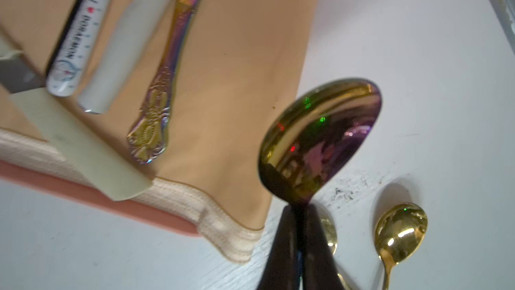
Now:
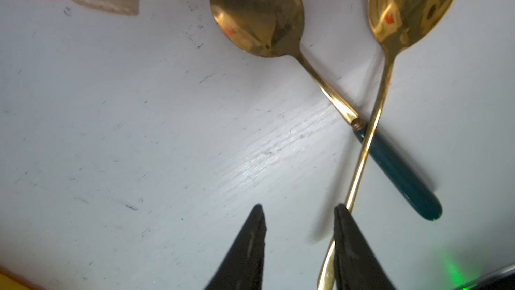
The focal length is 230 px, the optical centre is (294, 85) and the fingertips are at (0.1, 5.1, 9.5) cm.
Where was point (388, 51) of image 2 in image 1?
[387, 265]
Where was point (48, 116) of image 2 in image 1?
out of view
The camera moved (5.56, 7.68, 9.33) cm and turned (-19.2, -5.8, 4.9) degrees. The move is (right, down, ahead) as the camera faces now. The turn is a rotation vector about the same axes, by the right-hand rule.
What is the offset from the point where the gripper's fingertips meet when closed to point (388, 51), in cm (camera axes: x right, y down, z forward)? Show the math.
Same point in image 1: (387, 265)
Lens distortion: small, but non-square pixels can throw off triangulation
Depth by eye ~ 11.5 cm
Right of the camera = (x - centre x) * depth / focal length = (388 - 294) * 11.5 / 230 = 4.7 cm
Down from the camera = (y - centre y) * depth / focal length = (51 - 85) * 11.5 / 230 = -1.7 cm
From the fingertips = (right, down, depth) - fingertips = (4.7, -1.7, 11.5) - (0.1, 5.1, 9.5) = (4.6, -6.8, 2.0) cm
Is that point where the fingertips would close? no
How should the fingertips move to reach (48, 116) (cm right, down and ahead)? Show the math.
Same point in image 1: out of view, so can't triangulate
Depth by eye ~ 13.2 cm
Right of the camera = (x - centre x) * depth / focal length = (48 - 294) * 13.2 / 230 = -14.1 cm
Down from the camera = (y - centre y) * depth / focal length = (116 - 85) * 13.2 / 230 = 1.8 cm
From the fingertips = (right, down, depth) - fingertips = (-14.1, 1.8, 13.2) - (0.1, 5.1, 9.5) = (-14.2, -3.3, 3.7) cm
Is that point where the fingertips would close? no
